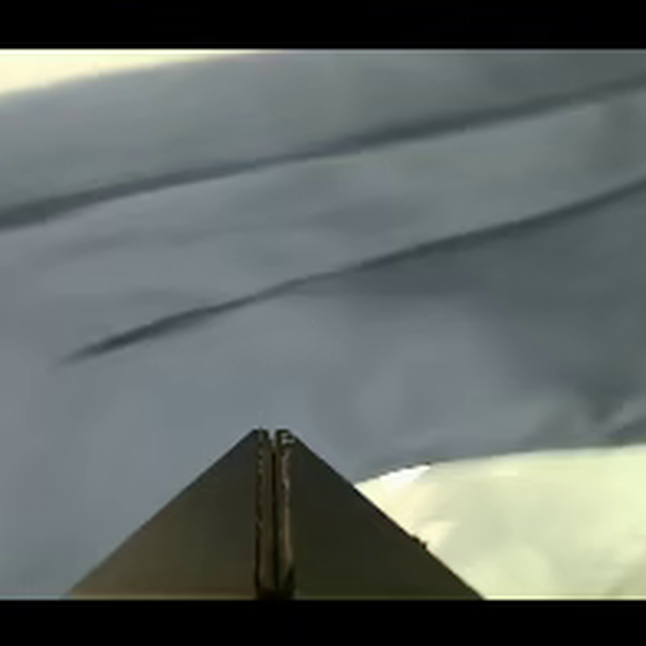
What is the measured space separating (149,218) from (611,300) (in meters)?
0.246

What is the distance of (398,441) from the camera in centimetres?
32.6

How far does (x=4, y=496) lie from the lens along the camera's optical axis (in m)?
0.235

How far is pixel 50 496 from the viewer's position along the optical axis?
243 millimetres

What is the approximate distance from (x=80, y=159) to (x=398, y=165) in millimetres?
129

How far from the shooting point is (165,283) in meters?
0.261

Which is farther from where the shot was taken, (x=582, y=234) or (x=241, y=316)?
(x=582, y=234)

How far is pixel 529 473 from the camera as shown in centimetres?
37.4

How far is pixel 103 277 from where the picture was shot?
0.815ft

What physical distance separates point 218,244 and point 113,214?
0.127ft

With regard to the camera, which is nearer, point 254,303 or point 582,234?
point 254,303

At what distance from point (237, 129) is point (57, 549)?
15.2 centimetres

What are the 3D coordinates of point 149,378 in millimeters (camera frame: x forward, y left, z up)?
(259, 58, -19)

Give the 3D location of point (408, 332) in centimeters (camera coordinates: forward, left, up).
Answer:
(32.5, -3.5, -0.4)

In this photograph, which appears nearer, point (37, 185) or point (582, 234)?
point (37, 185)

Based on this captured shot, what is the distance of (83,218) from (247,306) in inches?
2.60

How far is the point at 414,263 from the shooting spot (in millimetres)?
325

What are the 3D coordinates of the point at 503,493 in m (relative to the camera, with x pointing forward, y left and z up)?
(0.364, -0.083, -0.078)

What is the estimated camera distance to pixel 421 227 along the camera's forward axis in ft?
1.067

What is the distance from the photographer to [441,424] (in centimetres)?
33.9

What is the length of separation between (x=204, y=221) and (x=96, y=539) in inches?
4.39
